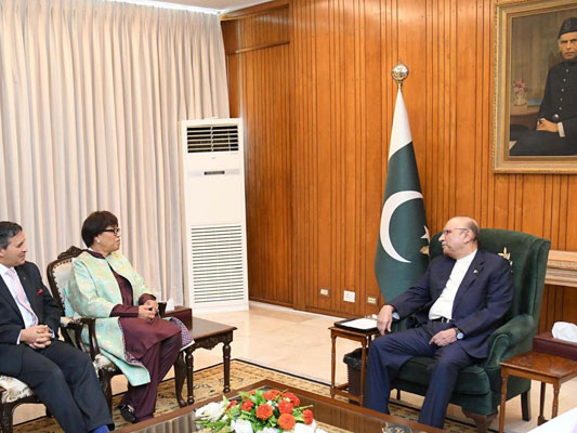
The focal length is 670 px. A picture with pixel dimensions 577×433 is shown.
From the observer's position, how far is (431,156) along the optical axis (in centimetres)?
543

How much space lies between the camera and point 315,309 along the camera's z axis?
21.2 ft

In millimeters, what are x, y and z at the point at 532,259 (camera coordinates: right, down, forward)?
(1336, 235, 3684)

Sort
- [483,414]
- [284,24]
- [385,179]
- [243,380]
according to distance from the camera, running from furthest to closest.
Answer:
[284,24], [385,179], [243,380], [483,414]

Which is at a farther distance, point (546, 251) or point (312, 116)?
point (312, 116)

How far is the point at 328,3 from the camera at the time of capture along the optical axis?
6.13 meters

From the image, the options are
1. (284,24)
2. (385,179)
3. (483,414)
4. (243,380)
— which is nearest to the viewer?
(483,414)

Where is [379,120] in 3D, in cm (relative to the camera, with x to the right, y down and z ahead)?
(78, -83, 576)

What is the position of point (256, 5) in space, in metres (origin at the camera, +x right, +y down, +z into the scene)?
(-0.33, -2.11, 6.68)

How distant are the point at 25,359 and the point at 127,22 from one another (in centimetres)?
403

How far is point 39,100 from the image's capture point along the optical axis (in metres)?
5.79

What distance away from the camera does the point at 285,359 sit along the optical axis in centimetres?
497

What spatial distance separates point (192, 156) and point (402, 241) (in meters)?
2.50

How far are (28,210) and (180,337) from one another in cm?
247

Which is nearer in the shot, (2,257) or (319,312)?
(2,257)

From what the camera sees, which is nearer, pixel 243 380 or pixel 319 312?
pixel 243 380

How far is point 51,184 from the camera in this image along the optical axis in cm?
580

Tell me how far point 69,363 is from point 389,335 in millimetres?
1734

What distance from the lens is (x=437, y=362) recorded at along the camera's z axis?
3415 millimetres

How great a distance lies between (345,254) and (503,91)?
207cm

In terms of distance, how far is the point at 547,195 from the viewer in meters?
4.75

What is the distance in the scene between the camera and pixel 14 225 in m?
3.44

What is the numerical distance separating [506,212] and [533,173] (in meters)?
0.36
